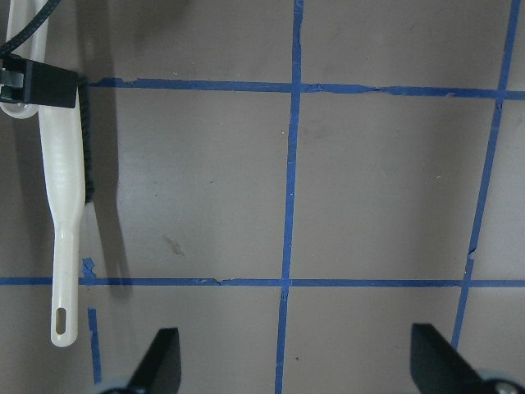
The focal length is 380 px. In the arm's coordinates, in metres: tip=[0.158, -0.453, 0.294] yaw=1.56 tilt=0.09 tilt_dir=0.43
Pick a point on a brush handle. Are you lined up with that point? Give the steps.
Brush handle: at (61, 130)
Spot straight below the gripper: (264, 196)
Offset right in the image ≈ -0.200 m
Offset up in the image ≈ 0.082 m
Image right, in the arm's axes = (cos(yaw), sin(yaw)) = (cos(1.56), sin(1.56)) = (0.011, 1.000)
Image up, in the arm's axes = (-sin(yaw), cos(yaw)) = (-1.000, 0.011)
Move = offset right * image right + offset up * image up = -0.200 * (0.011, 1.000) + 0.082 * (-1.000, 0.011) = (-0.084, -0.199) m
Goal = tip + move = (0.158, -0.453) + (-0.084, -0.199) = (0.074, -0.652) m
Distance to move = sqrt((-0.084)^2 + (-0.199)^2) = 0.216 m
Lined up (within 0.02 m)? 0.216 >= 0.02, so no
